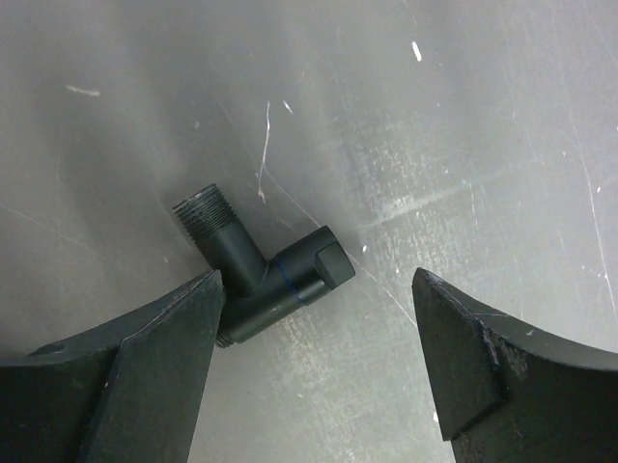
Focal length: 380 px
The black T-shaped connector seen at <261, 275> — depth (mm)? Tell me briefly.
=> Close to 147 mm.
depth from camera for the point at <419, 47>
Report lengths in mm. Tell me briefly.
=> 159 mm.
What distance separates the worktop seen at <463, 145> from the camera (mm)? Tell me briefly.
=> Maybe 172 mm.
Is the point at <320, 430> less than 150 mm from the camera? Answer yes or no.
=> no
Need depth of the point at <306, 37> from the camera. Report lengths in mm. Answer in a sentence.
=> I'd estimate 150 mm.
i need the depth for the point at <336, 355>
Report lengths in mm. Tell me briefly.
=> Roughly 182 mm.
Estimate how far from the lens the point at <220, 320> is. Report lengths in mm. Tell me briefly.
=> About 147 mm.
